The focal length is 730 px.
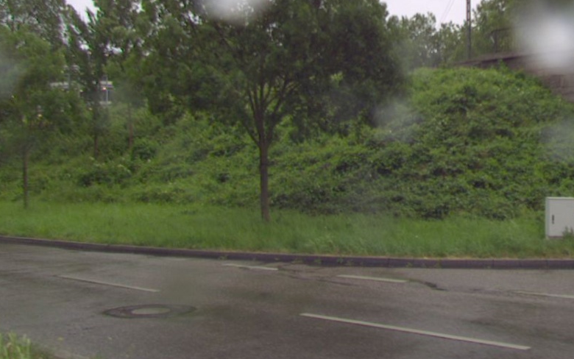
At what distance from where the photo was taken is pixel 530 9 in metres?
49.6

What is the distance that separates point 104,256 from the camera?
18.1 m

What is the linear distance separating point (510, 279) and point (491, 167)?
1126cm

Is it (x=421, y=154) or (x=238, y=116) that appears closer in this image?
(x=238, y=116)

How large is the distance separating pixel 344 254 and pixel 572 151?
11.0m

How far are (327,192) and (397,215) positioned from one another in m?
3.74

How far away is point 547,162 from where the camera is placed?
22.0 meters

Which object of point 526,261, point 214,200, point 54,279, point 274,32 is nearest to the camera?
point 54,279

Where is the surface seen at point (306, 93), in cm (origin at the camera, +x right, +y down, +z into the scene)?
(62, -248, 2176)

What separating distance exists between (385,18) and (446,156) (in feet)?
18.9

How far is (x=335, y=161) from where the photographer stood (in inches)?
1011

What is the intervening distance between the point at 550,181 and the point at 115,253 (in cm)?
1247

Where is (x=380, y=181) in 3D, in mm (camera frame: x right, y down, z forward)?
(3084, 59, 23628)

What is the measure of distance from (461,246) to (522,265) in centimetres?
135

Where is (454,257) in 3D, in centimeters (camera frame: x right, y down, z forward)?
(324, 146, 1396)

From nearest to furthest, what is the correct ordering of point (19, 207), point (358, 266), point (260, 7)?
1. point (358, 266)
2. point (260, 7)
3. point (19, 207)

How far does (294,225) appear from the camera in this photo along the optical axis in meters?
19.9

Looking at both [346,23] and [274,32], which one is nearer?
[346,23]

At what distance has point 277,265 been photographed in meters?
15.0

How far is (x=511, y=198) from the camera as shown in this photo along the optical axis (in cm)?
2027

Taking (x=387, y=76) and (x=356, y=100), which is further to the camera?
(x=387, y=76)

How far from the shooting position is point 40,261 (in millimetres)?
15901

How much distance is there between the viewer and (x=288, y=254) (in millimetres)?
15477
